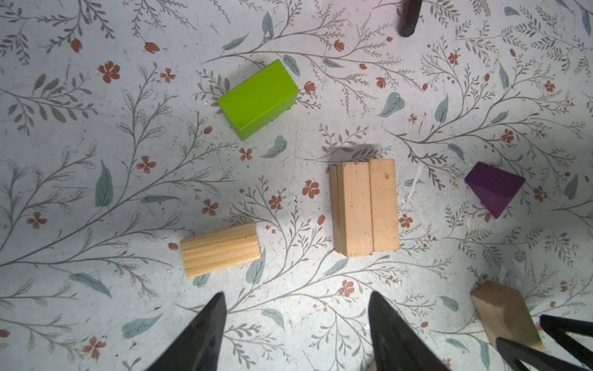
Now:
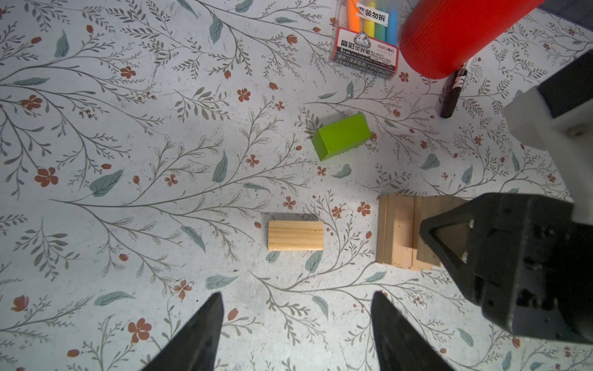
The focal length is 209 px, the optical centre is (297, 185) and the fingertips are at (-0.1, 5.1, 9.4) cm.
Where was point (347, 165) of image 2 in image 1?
[280, 137]
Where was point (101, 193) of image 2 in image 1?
out of view
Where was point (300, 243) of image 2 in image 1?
[228, 259]
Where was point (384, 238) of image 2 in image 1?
[338, 222]
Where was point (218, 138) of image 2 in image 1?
[88, 146]
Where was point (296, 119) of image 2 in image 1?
[197, 89]
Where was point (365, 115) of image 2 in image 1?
[294, 60]
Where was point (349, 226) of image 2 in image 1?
[294, 215]
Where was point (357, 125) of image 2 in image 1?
[275, 79]
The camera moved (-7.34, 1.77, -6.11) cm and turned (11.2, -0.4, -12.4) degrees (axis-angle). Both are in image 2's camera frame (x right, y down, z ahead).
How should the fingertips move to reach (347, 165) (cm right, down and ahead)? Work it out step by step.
Same point in image 1: (280, 137)
Lens distortion: small
Without the rotation = (280, 137) rotated by (-11.2, 0.4, 12.4) degrees = (288, 176)
Shift in x = 288 − 347 = -59 px
Pixels from centre = 288 − 297 = -9 px
Depth = (focal length × move right − pixels from centre × move ahead) / shift = (209 × (-7.34) − (-9) × (-6.11)) / (-59) = (-1534.06 − 54.99) / (-59) = -1589.05 / (-59) = 26.9 cm
Right of the camera ≈ 6.5 cm
Down from the camera ≈ -2.4 cm
From the fingertips = (right, down, depth) − fingertips = (6.5, -2.4, 26.9) − (-0.1, 5.1, 9.4) = (6.6, -7.5, 17.5) cm
Is that point where the fingertips would close? no
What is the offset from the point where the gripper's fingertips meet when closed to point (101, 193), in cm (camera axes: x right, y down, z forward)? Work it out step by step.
Same point in image 1: out of view, so can't triangulate
Depth by eye ≈ 20.7 cm
Right of the camera = (x − centre x) × depth / focal length = (101 − 297) × 20.7 / 209 = -19.4 cm
Down from the camera = (y − centre y) × depth / focal length = (193 − 185) × 20.7 / 209 = 0.8 cm
From the fingertips = (right, down, depth) − fingertips = (-19.4, 0.8, 20.7) − (-0.1, 5.1, 9.4) = (-19.3, -4.3, 11.3) cm
Is that point where the fingertips would close? no
